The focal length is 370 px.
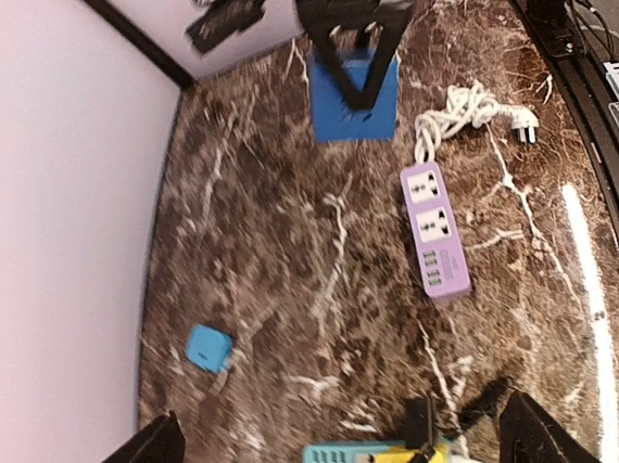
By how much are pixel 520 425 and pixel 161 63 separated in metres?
0.94

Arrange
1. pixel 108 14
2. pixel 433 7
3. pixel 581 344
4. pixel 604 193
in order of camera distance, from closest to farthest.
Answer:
pixel 581 344 → pixel 604 193 → pixel 433 7 → pixel 108 14

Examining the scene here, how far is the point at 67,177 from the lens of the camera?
0.55 m

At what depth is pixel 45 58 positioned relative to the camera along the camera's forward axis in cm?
51.3

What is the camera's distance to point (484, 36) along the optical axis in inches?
19.05

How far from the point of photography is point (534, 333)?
32.8 cm

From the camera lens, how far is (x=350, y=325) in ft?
1.41

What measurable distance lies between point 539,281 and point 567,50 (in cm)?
34.0

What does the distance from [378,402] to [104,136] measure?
2.149ft

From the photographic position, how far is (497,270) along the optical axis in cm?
37.0

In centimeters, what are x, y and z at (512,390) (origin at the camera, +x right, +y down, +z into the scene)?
(20.7, 16.2, 31.7)

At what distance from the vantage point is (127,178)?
0.67 meters

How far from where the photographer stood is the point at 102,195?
611 millimetres

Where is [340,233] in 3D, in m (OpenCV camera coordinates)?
(0.040, 0.003, 0.480)

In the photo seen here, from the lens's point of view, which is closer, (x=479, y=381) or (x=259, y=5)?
(x=259, y=5)

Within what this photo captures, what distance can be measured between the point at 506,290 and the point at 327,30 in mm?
316

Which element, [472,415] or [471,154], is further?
[471,154]

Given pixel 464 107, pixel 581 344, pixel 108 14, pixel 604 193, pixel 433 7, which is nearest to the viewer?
pixel 581 344

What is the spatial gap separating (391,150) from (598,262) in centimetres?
30.1

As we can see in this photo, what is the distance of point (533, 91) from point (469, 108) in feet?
0.38

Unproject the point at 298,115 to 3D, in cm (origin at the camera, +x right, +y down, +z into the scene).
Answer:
(-1.9, -19.2, 59.7)

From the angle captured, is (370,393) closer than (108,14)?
Yes

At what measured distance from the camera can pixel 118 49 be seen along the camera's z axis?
68.2 cm
